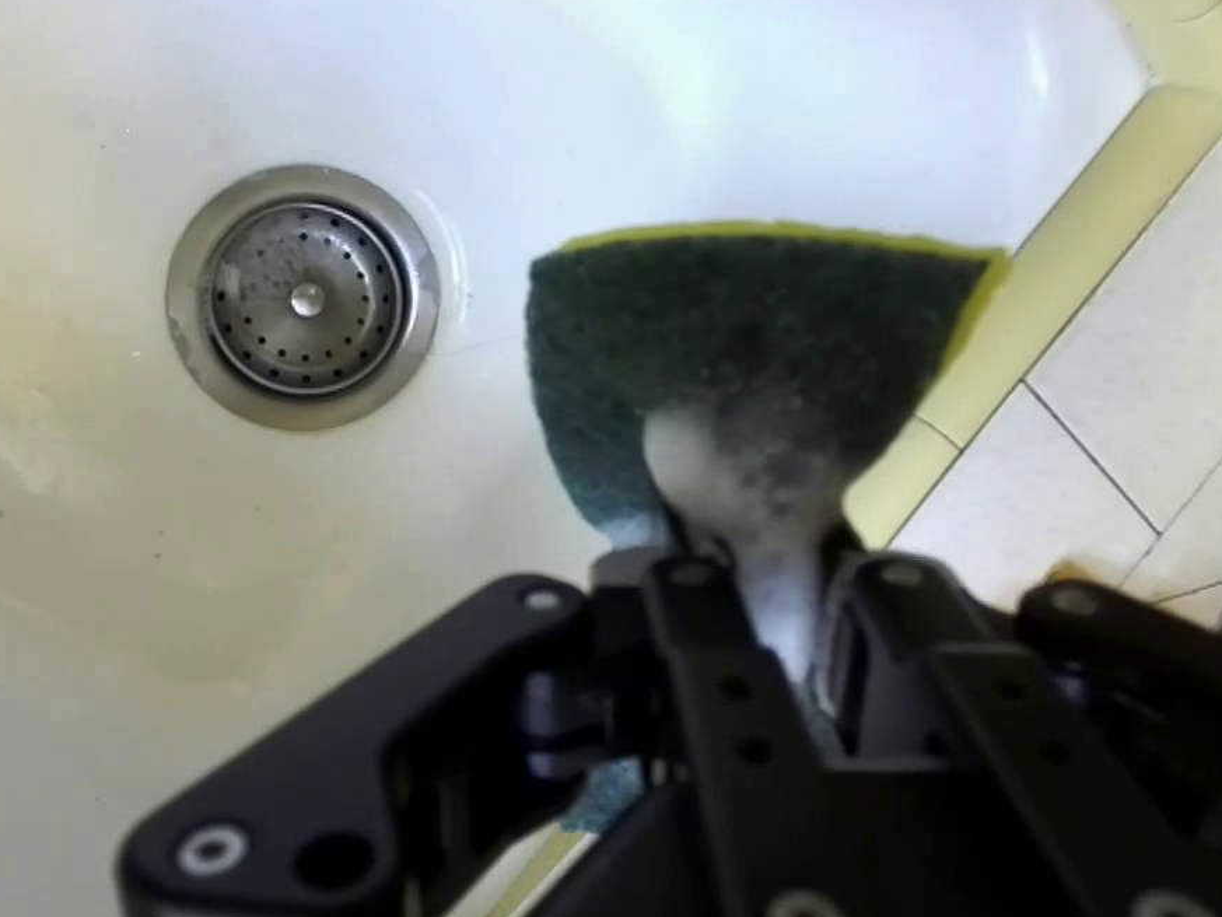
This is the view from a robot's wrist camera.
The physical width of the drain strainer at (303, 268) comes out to 11 cm.
